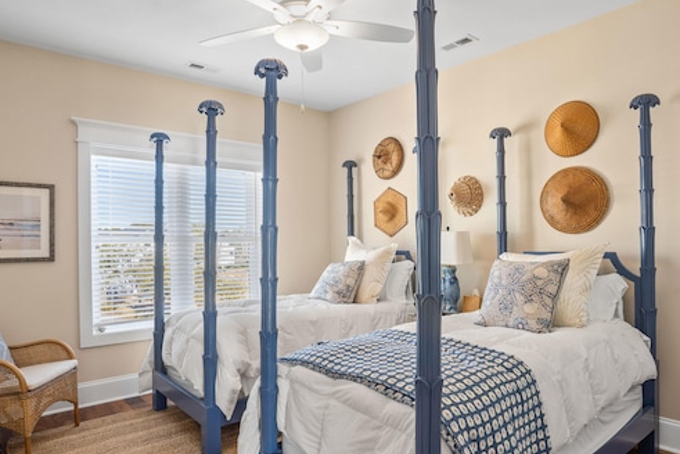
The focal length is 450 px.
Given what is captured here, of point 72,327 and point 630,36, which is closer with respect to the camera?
point 630,36

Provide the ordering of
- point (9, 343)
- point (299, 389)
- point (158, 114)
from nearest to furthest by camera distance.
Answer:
point (299, 389) → point (9, 343) → point (158, 114)

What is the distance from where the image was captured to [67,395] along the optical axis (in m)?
3.09

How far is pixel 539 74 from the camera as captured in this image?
3.34m

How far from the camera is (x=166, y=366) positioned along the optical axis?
3429 mm

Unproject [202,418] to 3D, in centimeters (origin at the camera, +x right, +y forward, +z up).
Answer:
(-84, 274, -117)

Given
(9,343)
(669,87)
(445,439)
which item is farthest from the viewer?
(9,343)

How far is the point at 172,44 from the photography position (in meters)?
3.49

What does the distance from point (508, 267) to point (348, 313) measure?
1227 millimetres

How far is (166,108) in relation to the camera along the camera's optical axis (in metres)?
4.13

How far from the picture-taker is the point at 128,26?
3.21 metres

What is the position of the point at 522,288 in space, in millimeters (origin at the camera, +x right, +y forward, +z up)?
(1029, 2508, -348)

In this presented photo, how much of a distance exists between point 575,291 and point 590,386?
0.64m

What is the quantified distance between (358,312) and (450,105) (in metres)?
1.95

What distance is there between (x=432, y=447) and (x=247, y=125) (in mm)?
3878

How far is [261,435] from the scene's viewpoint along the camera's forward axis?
2.05 metres

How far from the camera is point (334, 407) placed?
5.65 ft

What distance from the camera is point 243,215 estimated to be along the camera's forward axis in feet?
15.1

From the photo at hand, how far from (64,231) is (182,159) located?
3.73 ft

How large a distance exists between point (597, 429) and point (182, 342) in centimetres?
257

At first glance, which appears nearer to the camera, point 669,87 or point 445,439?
point 445,439

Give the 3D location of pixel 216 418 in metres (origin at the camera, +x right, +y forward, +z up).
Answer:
(-0.74, 2.72, -1.16)

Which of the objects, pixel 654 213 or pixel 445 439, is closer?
pixel 445 439
